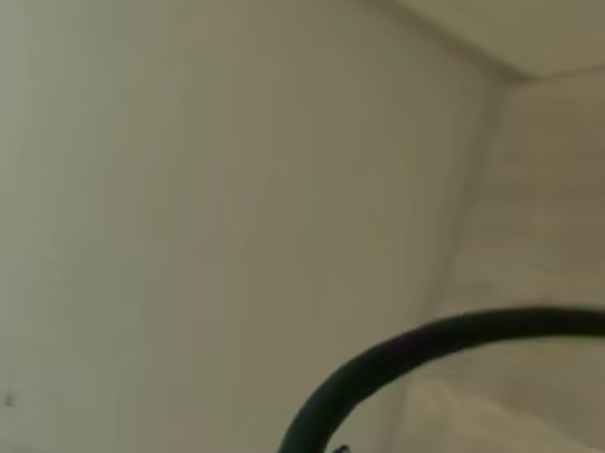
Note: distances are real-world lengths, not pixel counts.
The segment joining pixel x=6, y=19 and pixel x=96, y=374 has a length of 0.38 meters.
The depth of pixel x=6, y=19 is 0.86 meters.
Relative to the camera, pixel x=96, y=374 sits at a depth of 0.89 meters.
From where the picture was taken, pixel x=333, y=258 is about 0.99 meters away.
